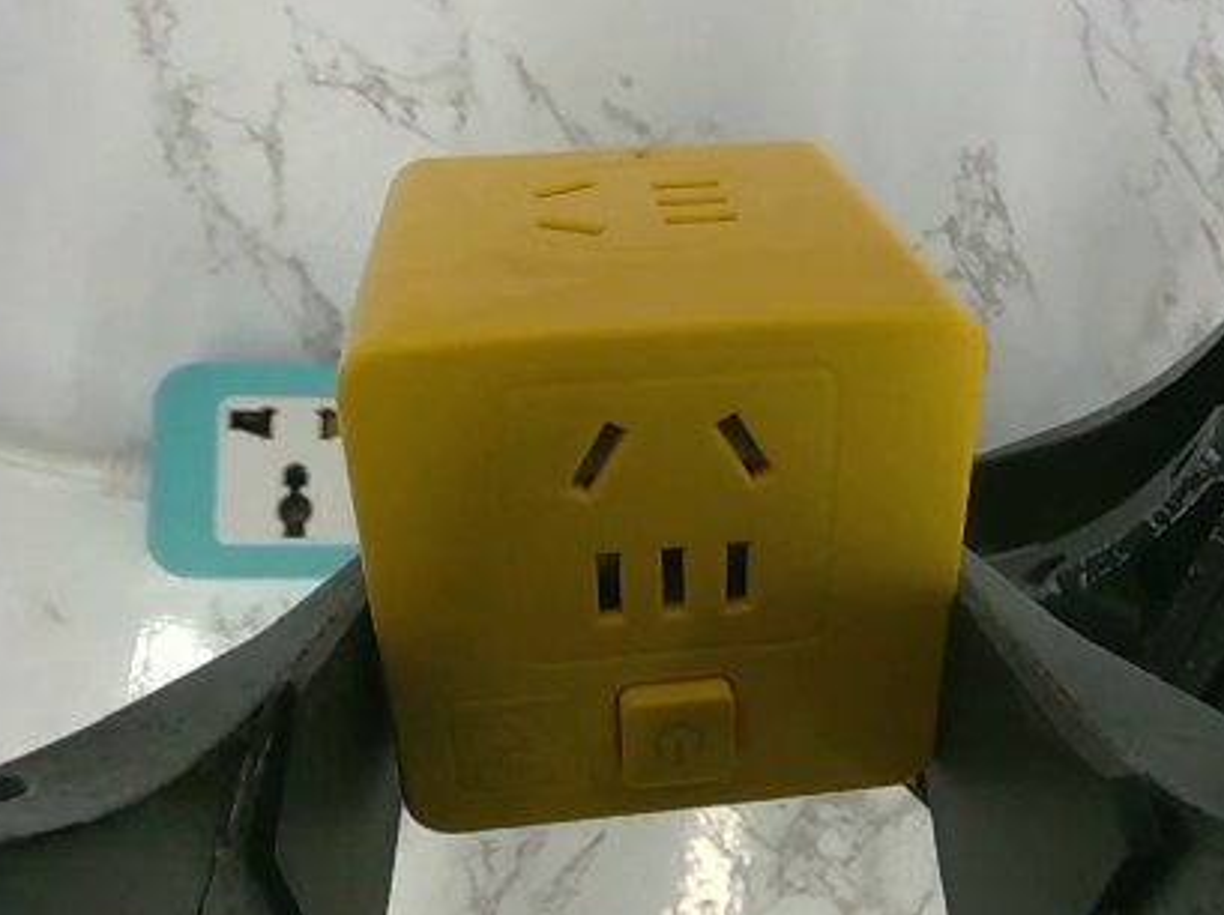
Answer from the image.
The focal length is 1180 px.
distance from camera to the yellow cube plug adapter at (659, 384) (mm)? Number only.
104
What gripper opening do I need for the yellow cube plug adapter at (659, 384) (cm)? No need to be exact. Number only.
6
